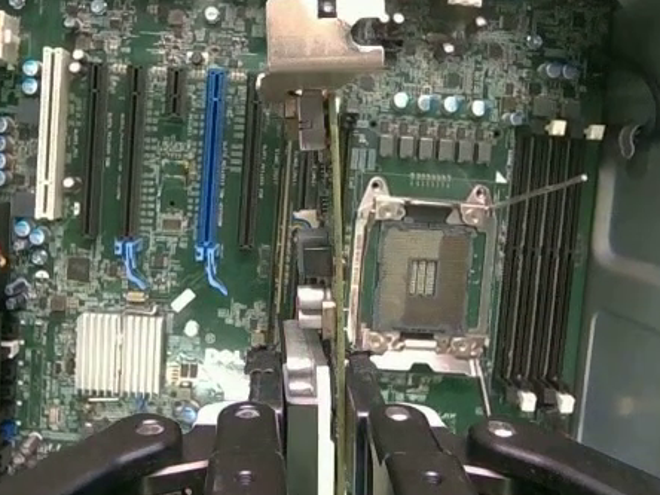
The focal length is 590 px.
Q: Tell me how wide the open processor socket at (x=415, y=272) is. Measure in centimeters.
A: 7.5 centimeters.
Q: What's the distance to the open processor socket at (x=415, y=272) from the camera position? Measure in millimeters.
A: 310 millimeters.
